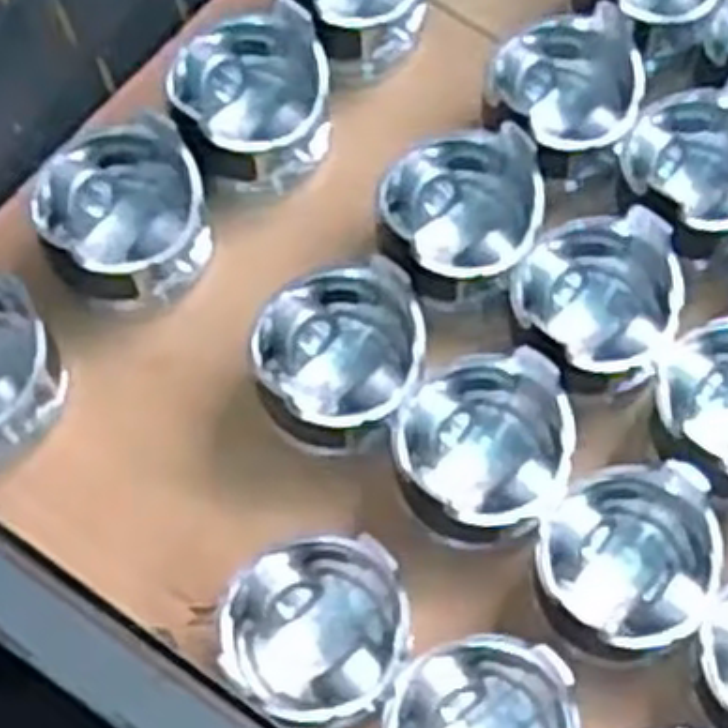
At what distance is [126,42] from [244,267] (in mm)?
157

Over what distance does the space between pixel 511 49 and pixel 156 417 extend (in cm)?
28.0

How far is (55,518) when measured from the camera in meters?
0.682

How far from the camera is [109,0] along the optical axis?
764mm

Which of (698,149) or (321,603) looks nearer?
(321,603)

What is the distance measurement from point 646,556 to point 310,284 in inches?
8.65

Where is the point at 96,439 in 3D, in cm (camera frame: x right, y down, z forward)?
(-13.8, 4.0, 69.9)

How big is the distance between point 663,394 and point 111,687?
37.6cm

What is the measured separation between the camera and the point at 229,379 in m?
0.703

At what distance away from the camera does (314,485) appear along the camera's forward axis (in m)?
0.681

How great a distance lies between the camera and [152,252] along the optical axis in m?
0.690

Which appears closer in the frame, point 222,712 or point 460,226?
point 222,712

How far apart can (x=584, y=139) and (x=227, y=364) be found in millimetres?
226

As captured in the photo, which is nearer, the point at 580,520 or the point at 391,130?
the point at 580,520

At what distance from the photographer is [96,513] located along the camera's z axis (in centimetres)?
68.6

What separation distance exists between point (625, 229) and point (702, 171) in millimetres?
94

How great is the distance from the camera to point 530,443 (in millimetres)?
671

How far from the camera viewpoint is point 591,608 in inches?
24.82

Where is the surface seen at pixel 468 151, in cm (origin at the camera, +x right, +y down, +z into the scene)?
(5.7, -11.6, 71.7)

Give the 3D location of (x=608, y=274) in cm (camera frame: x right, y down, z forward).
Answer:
(13.0, -4.7, 69.2)

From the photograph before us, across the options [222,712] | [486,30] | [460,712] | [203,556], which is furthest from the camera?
[486,30]

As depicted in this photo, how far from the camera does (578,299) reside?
2.273ft

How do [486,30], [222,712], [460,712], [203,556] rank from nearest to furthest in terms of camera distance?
[222,712] → [460,712] → [203,556] → [486,30]
